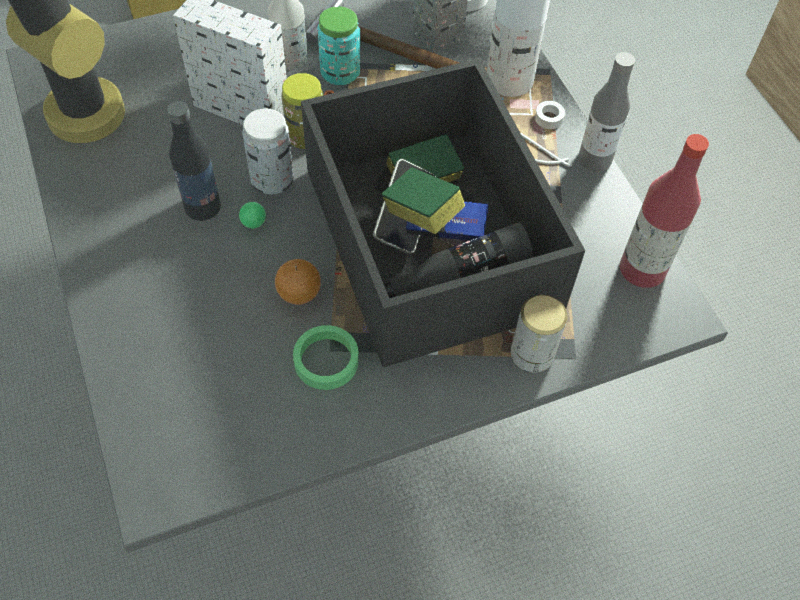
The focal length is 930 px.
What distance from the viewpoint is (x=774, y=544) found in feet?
6.550

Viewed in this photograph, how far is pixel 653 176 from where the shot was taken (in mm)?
2532

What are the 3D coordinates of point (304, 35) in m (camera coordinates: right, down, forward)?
(-0.172, -0.478, 1.685)

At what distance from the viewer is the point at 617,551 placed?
6.498 ft

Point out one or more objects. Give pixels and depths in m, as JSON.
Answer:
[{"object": "jar", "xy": [339, 45], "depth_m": 1.618}, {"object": "ball", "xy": [252, 215], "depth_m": 1.497}]

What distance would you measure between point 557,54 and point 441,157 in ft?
4.509

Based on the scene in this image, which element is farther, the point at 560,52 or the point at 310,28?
the point at 560,52

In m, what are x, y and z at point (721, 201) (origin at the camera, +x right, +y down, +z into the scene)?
(0.859, -0.263, 2.491)

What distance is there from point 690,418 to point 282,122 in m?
1.224

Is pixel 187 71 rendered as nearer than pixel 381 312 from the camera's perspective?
No

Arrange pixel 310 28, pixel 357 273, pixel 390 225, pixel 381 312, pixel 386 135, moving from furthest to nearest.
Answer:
pixel 310 28
pixel 386 135
pixel 390 225
pixel 357 273
pixel 381 312

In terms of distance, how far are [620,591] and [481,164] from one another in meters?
0.955

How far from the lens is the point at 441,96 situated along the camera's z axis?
60.45 inches

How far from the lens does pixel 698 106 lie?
267.4cm

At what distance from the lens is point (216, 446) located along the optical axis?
1326 millimetres

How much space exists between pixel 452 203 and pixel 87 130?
0.669 meters

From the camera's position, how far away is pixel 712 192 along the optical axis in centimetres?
250.7

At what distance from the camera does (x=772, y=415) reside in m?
2.159
